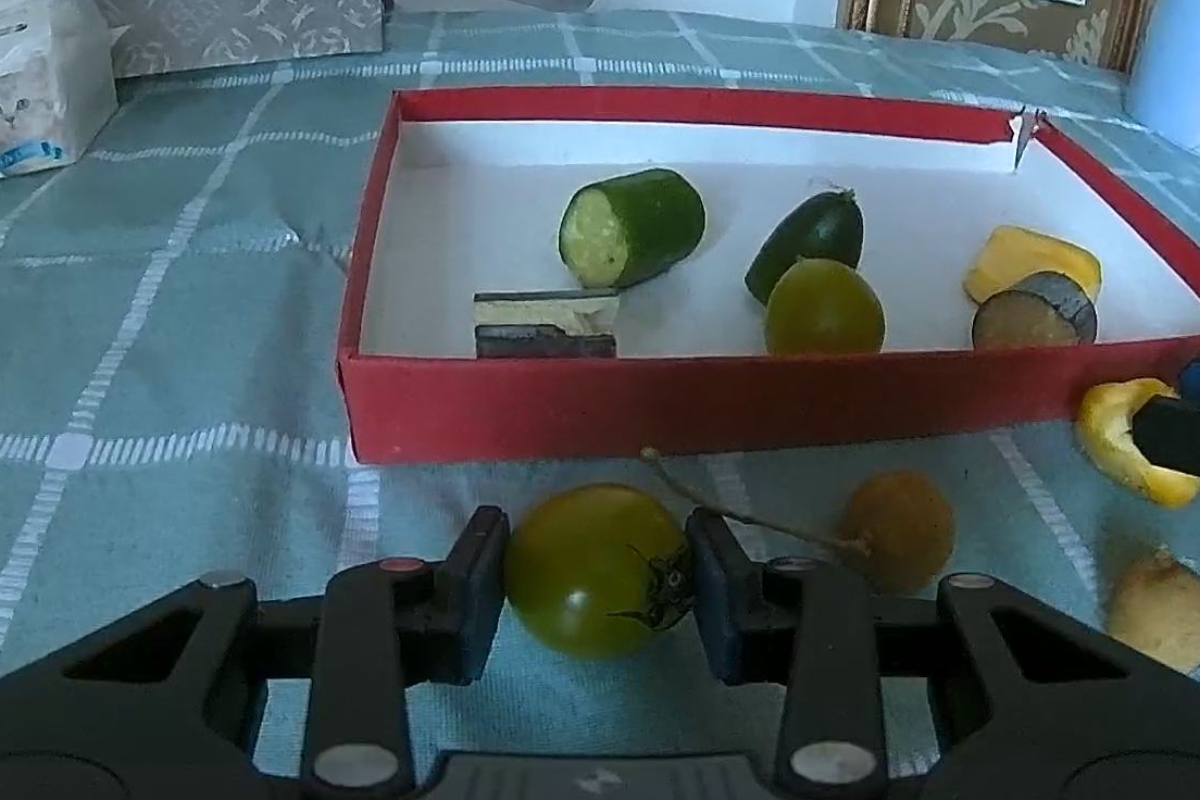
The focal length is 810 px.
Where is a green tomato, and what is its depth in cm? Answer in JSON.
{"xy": [595, 567], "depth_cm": 12.9}
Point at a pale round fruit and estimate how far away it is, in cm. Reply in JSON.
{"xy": [1162, 609], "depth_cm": 14.0}
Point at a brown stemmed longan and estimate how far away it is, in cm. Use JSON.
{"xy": [899, 527], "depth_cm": 16.7}
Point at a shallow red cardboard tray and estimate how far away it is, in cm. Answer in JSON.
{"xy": [714, 408], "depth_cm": 19.6}
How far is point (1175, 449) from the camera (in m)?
0.157
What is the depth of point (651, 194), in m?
0.256
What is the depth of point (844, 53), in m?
0.578
